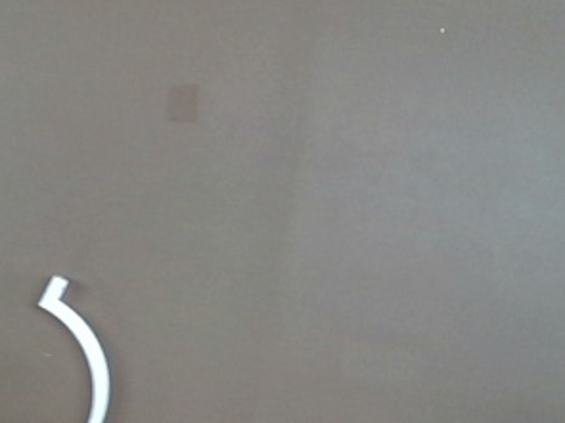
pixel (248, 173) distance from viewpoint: 0.586 m
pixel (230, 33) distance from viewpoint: 0.586 m
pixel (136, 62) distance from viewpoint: 0.575 m
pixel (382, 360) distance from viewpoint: 0.598 m
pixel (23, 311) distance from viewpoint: 0.557 m
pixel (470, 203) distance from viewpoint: 0.612 m
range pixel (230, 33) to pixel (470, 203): 0.232 m
